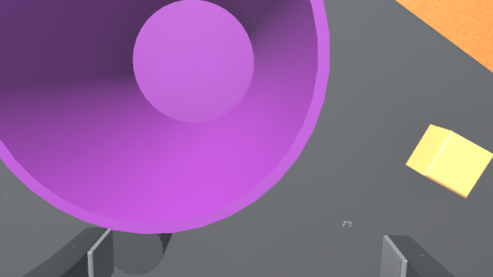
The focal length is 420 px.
Prompt: Is the block within a radius of 4.7 centimeters around the gripper fingertips?
(a) No
(b) Yes
Response: a

Prompt: Is the gripper more to the left than the cup is?
(a) Yes
(b) No
Response: b

Prompt: With a tolerance of 3 centimeters, is the gripper pointed at the cap?
(a) No
(b) Yes
Response: a

Prompt: How far apart sideways are the gripper tips and the spot at (81, 96), and in what direction?
(a) left: 6 centimeters
(b) right: 6 centimeters
Response: a

Prompt: how far do the fingers have to go forward to get to the cup
(a) 7 centimeters
(b) 4 centimeters
Response: a

Prompt: The spot at (463, 90): how do the jaws need to move on all three axes to get there?
(a) right: 11 centimeters, up: 5 centimeters, forward: 7 centimeters
(b) left: 11 centimeters, down: 5 centimeters, forward: 7 centimeters
(c) right: 11 centimeters, down: 5 centimeters, forward: 7 centimeters
(d) left: 11 centimeters, up: 5 centimeters, forward: 7 centimeters
Response: a

